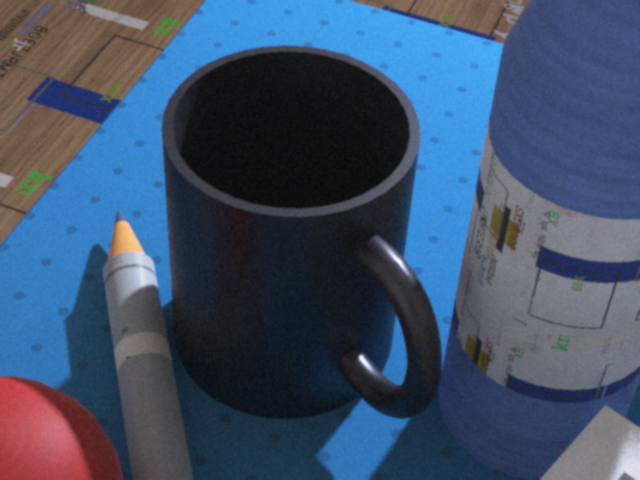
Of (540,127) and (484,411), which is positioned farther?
(484,411)

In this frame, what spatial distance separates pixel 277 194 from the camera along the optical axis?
428mm

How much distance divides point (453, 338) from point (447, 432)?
37 millimetres

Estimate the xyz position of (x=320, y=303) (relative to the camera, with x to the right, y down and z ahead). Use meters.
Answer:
(0.000, 0.018, 0.363)

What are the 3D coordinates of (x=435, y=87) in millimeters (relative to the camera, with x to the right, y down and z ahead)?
(48, -63, 520)

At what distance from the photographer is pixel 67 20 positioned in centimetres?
189.5

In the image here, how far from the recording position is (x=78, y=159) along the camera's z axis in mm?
480

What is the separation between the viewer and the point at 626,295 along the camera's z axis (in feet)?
1.08

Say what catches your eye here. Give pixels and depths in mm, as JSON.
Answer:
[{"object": "mug", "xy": [295, 273], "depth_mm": 351}]

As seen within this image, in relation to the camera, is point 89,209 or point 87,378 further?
point 89,209

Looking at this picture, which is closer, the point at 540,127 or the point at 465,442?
the point at 540,127

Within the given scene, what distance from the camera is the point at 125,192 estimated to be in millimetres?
469

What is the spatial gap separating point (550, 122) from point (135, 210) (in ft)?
0.68

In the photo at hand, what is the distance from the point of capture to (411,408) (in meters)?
0.36

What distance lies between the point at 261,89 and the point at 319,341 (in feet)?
0.27

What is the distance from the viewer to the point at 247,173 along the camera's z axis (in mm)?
417

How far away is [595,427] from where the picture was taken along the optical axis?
313mm
